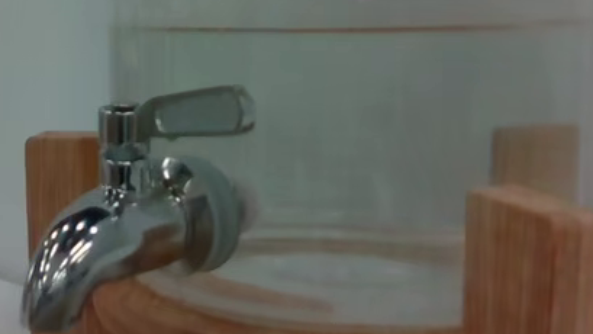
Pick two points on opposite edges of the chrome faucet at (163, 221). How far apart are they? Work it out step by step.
Physical size: about 4.1 cm
Edges: (93, 188), (233, 254)
Size in pixels = sqrt((233 - 93)^2 + (254 - 188)^2) = 155 px
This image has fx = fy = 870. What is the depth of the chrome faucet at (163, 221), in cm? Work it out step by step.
Distance from the camera = focal length * physical size / size in pixels = 870 * 4.1 / 155 = 23.0 cm
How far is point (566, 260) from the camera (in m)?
0.197
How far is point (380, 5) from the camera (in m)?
0.225
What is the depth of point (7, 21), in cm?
57.4
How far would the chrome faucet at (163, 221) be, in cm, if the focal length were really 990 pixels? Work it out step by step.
Distance from the camera = focal length * physical size / size in pixels = 990 * 4.1 / 155 = 26.2 cm
